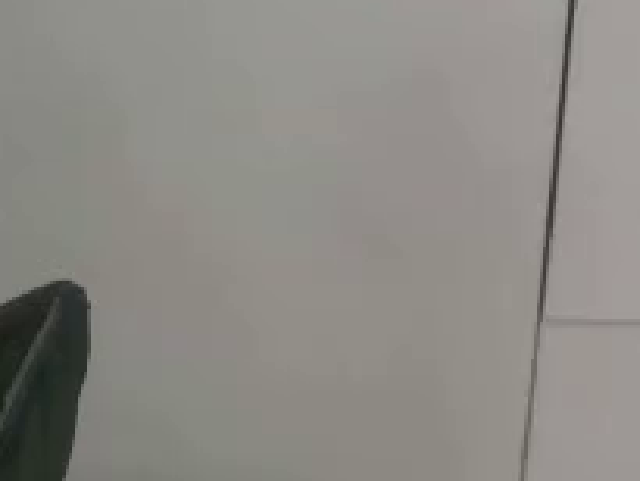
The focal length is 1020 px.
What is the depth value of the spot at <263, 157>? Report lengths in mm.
599 mm
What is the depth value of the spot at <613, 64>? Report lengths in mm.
538 mm
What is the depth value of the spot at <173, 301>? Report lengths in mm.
676 mm
